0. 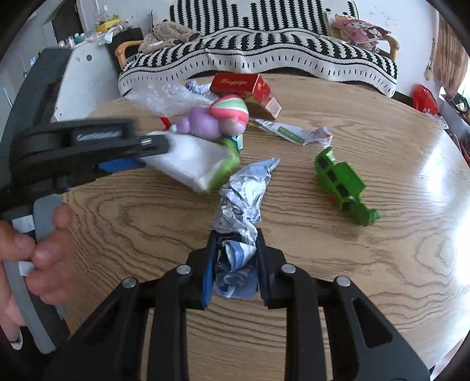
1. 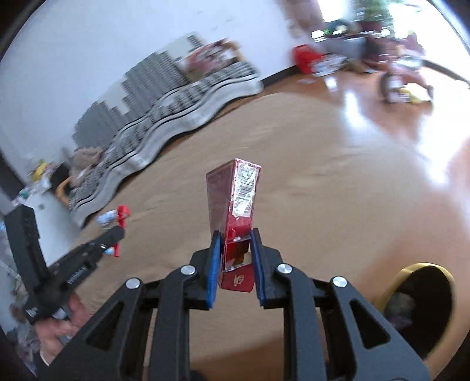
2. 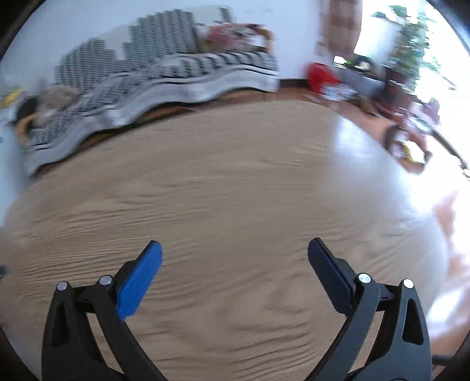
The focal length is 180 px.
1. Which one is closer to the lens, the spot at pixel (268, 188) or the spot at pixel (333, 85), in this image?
spot at pixel (268, 188)
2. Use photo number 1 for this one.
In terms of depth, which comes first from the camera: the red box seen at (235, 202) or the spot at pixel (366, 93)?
red box seen at (235, 202)
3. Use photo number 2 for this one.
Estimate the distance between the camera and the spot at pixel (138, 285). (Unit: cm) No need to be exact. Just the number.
7
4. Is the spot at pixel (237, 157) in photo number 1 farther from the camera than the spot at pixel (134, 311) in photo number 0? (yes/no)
yes
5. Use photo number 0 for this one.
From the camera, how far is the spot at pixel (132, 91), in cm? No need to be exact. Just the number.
19
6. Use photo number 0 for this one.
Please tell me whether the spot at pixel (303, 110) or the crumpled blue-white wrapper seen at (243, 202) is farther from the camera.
spot at pixel (303, 110)
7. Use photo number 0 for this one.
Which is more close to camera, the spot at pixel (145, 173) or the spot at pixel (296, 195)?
spot at pixel (296, 195)
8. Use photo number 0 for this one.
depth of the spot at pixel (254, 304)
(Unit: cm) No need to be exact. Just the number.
11
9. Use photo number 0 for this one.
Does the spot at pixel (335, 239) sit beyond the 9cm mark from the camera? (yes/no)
yes
